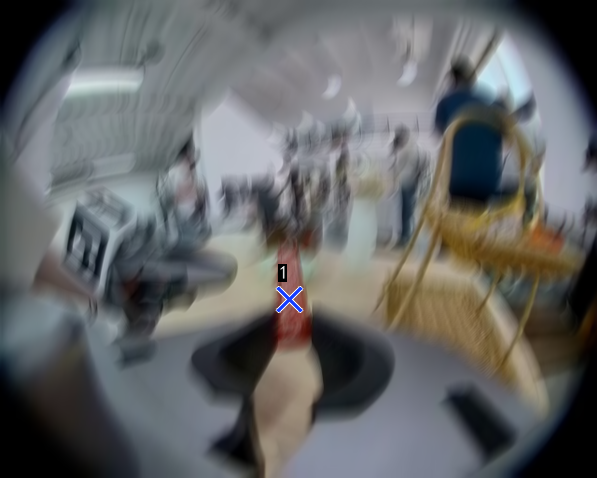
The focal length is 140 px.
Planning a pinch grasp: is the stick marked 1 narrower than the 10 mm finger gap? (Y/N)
N
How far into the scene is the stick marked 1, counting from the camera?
Roughly 117 mm
